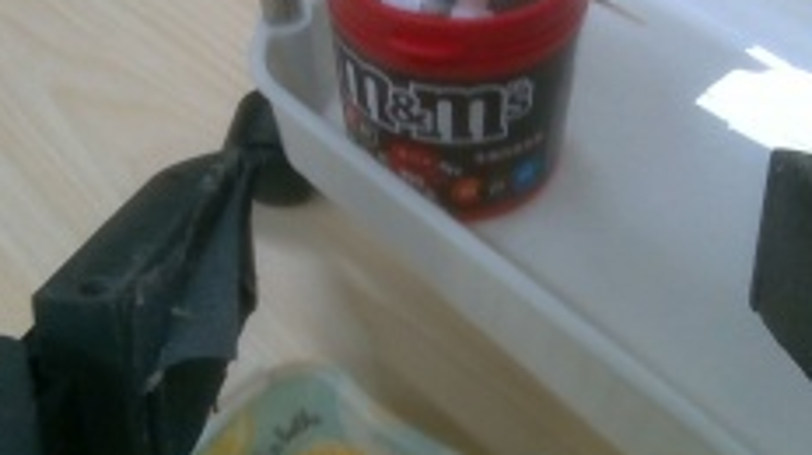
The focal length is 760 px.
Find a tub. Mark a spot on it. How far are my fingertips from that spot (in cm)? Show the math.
Where the fingertips would meet: pixel (496, 187), depth ≈ 11.2 cm
Tub: pixel (456, 40), depth ≈ 17.0 cm
Ahead = object depth - fingertip depth = 17.0 - 11.2 = 5.8 cm
Right of the fingertips ≈ -0.4 cm
Down from the fingertips ≈ -2.9 cm
Straight-line distance = sqrt(ahead^2 + right^2 + down^2) = sqrt(5.8^2 + (-0.4)^2 + (-2.9)^2) = 6.5 cm
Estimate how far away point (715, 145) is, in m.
0.251
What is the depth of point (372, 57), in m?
0.181
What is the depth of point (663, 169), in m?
0.244
